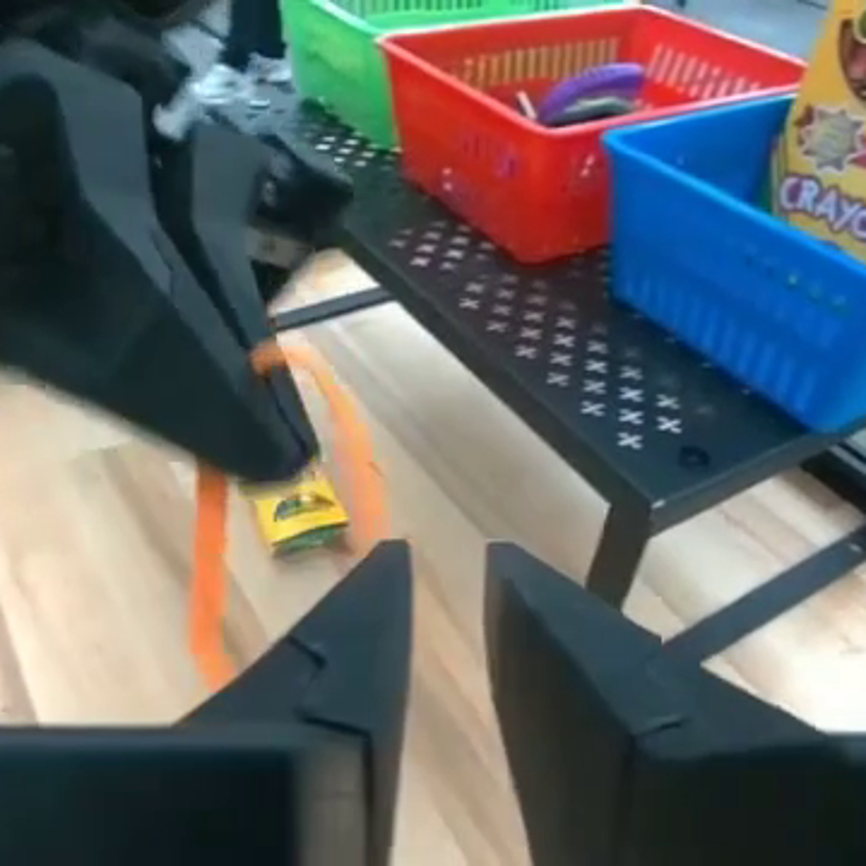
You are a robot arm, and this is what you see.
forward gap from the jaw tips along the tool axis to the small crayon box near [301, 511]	23 centimeters
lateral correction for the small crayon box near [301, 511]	left
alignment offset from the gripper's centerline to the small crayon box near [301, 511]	left by 5 centimeters, then down by 10 centimeters
